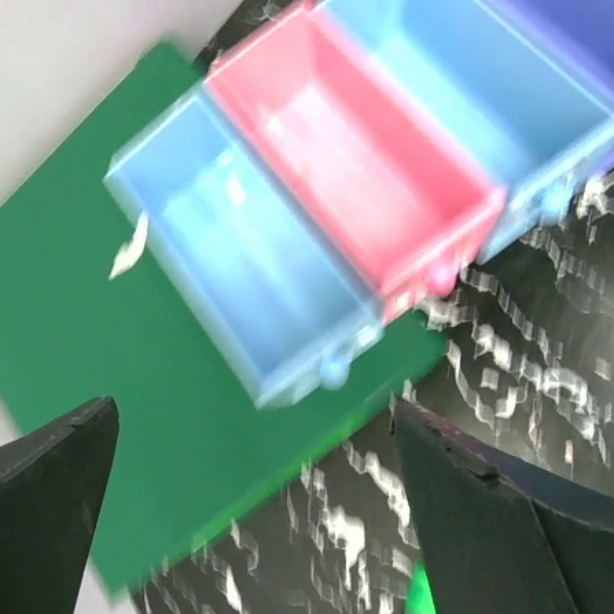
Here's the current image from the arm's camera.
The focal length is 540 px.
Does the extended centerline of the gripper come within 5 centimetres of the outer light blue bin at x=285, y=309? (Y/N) N.
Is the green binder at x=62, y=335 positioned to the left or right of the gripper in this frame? From what I can see, left.
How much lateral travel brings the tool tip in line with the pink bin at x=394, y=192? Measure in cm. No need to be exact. Probably 9 centimetres to the right.
